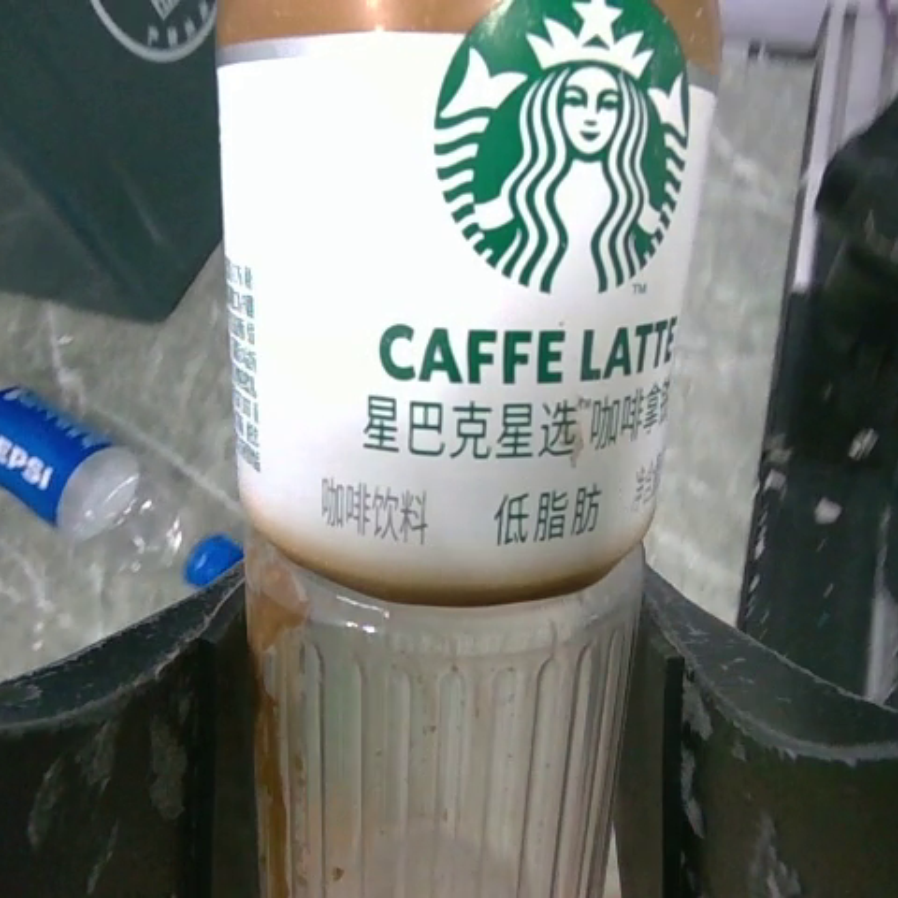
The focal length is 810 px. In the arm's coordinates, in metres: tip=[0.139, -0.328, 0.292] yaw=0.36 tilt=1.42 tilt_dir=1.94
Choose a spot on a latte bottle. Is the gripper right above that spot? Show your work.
Latte bottle: at (466, 135)
Going straight down, the gripper lands at: (451, 548)
Offset right in the picture: about 0.014 m
Offset up in the picture: about -0.012 m (as if seen from straight overhead; perspective puts the point's pixel above the landing spot)
Picture right, in the arm's axes = (cos(yaw), sin(yaw)) = (cos(0.36), sin(0.36)) = (0.936, 0.352)
Picture up, in the arm's axes = (-sin(yaw), cos(yaw)) = (-0.352, 0.936)
Move = offset right * picture right + offset up * picture up = 0.014 * (0.936, 0.352) + (-0.012) * (-0.352, 0.936) = (0.017, -0.006) m
New position = tip + move = (0.139, -0.328) + (0.017, -0.006) = (0.156, -0.334) m
Distance to move = sqrt(0.017^2 + (-0.006)^2) = 0.018 m
Lined up (within 0.02 m)? 0.018 < 0.02, so yes
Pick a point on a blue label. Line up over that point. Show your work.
Blue label: at (27, 444)
Going straight down, the gripper lands at: (451, 548)
Offset right in the picture: about -0.259 m
Offset up in the picture: about 0.160 m
Picture right, in the arm's axes = (cos(yaw), sin(yaw)) = (cos(0.36), sin(0.36)) = (0.936, 0.352)
Picture up, in the arm's axes = (-sin(yaw), cos(yaw)) = (-0.352, 0.936)
Move = offset right * picture right + offset up * picture up = -0.259 * (0.936, 0.352) + 0.160 * (-0.352, 0.936) = (-0.299, 0.059) m
New position = tip + move = (0.139, -0.328) + (-0.299, 0.059) = (-0.160, -0.269) m
Distance to move = sqrt((-0.299)^2 + 0.059^2) = 0.305 m
Lined up to begin with (within 0.02 m)? 0.305 >= 0.02, so no
